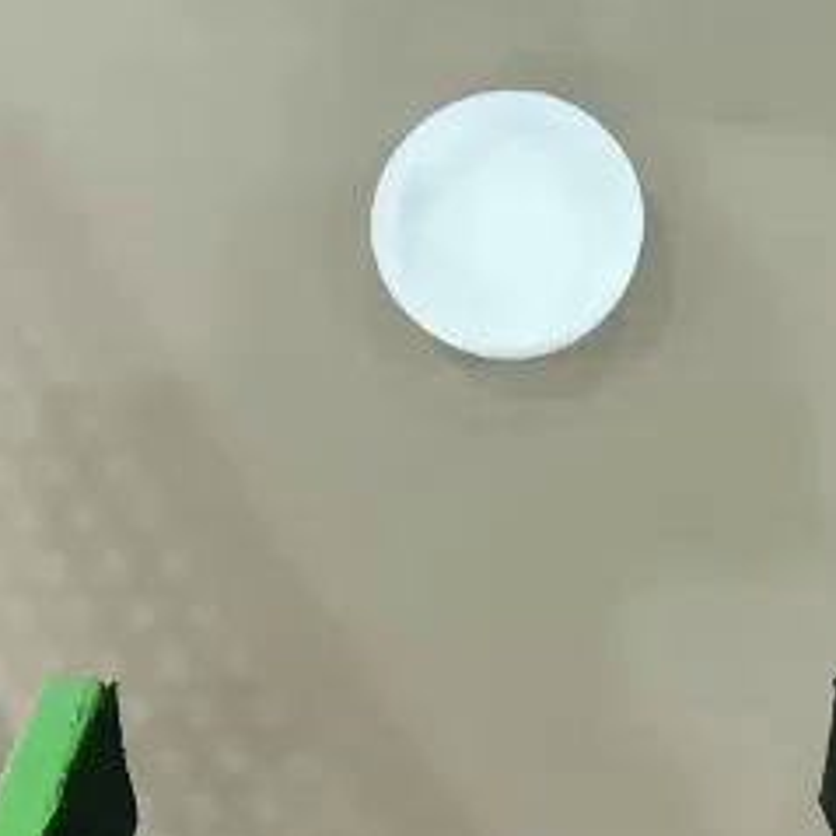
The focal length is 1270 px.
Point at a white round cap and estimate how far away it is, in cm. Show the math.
Position in the image: (508, 204)
Endpoints: (372, 225), (641, 225)
Span in pixels = 641 - 372 = 269 px
Physical span ≈ 5.4 cm
Depth = focal length * physical span / span in pixels = 1270 * 5.4 / 269 = 25.5 cm
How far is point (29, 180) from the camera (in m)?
0.269
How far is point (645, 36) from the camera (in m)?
0.259
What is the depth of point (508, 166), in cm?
25.3
